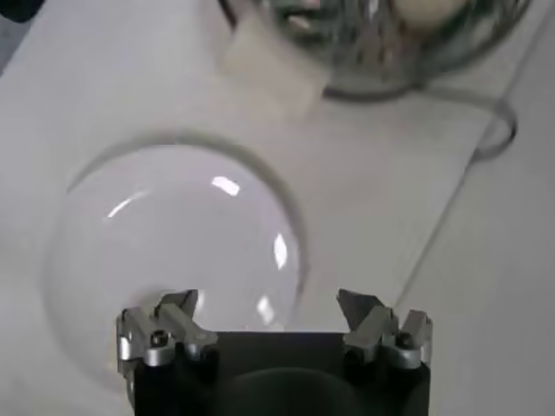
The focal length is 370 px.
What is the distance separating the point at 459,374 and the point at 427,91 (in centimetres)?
43.4

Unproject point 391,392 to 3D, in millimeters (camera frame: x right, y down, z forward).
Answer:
(41, 66, 135)

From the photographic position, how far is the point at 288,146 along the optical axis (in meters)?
0.496

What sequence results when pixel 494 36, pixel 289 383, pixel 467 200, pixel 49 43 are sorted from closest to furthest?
1. pixel 289 383
2. pixel 494 36
3. pixel 49 43
4. pixel 467 200

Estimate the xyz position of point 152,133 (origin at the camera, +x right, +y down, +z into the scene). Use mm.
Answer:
(-156, -91, 447)

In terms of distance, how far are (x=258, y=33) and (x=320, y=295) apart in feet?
1.178

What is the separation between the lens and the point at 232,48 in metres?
0.287

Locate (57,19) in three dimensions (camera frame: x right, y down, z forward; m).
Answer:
(-0.257, -0.219, 0.412)

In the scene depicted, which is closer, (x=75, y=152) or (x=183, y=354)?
(x=183, y=354)

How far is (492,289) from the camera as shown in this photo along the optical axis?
0.596m

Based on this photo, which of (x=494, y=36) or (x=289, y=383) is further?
(x=494, y=36)

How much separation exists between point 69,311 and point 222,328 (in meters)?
0.189

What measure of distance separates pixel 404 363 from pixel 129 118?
40.8 centimetres

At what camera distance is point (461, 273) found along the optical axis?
1.900 ft

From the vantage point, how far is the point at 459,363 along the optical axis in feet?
1.933

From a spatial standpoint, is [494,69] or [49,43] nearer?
[49,43]

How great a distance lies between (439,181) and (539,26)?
0.953ft

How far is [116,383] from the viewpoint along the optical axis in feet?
1.428

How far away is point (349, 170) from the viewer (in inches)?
20.53

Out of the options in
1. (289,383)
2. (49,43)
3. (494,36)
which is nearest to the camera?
(289,383)

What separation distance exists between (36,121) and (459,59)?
444mm

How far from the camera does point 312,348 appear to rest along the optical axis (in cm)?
15.4

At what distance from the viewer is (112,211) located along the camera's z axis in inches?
16.93
